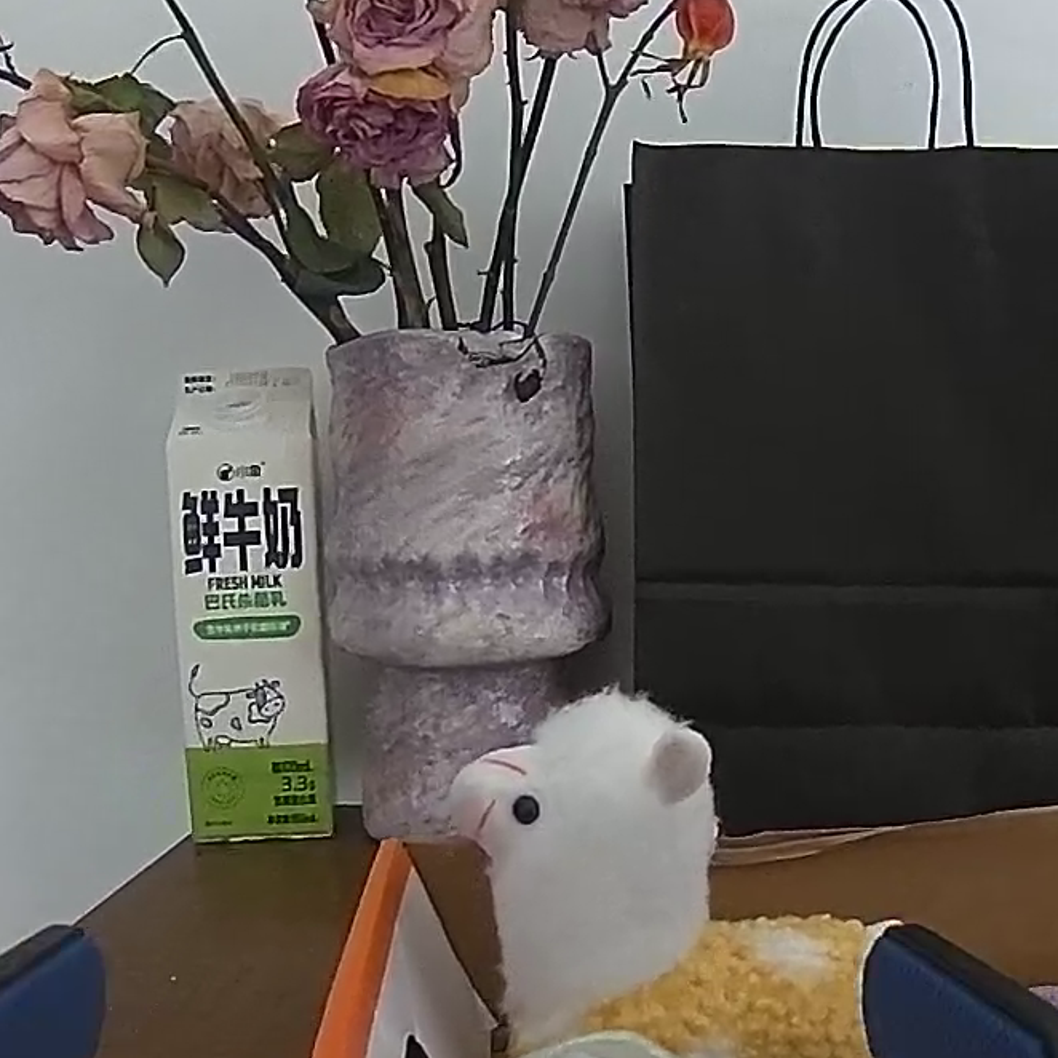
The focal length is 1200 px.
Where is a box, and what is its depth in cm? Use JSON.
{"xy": [242, 448], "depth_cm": 55.9}
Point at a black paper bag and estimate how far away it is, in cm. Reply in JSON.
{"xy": [908, 368], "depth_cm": 49.1}
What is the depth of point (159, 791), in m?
0.695
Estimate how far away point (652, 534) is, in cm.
51.4
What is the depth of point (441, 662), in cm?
52.8
